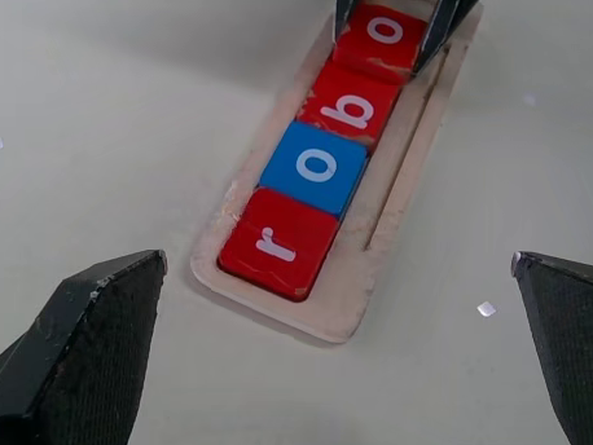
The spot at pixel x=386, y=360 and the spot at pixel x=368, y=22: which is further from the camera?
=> The spot at pixel x=368, y=22 is deeper.
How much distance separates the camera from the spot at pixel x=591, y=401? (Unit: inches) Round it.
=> About 3 inches.
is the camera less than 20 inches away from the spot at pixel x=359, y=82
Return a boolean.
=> true
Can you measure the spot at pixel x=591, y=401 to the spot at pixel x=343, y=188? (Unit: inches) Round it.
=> My estimate is 4 inches.
